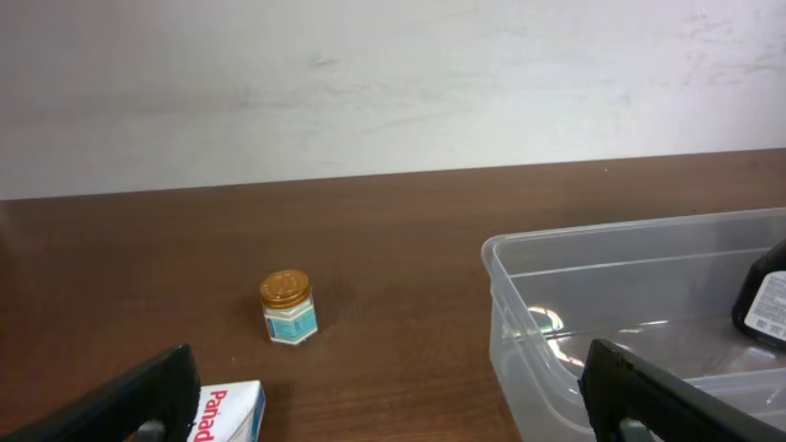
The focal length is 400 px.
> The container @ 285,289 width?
3.7 cm
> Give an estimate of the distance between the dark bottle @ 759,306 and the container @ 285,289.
35.9 cm
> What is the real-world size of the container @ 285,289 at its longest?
6.0 cm
